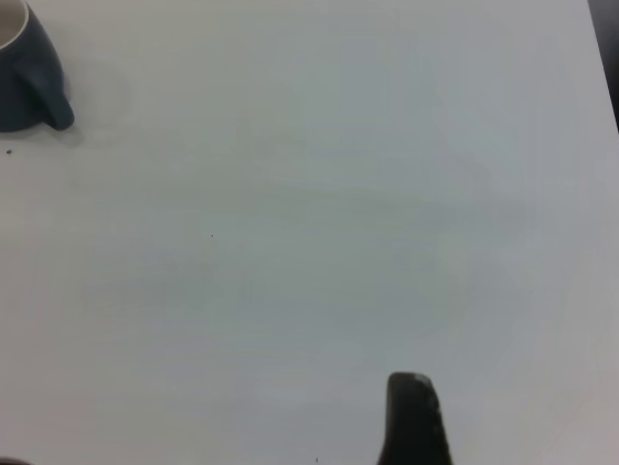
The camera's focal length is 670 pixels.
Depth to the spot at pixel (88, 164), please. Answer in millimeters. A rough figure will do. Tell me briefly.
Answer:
551 millimeters.
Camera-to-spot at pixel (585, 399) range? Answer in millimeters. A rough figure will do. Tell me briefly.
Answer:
Maybe 472 millimeters.
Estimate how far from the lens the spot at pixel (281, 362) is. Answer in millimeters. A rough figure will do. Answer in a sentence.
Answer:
I'd estimate 477 millimeters.
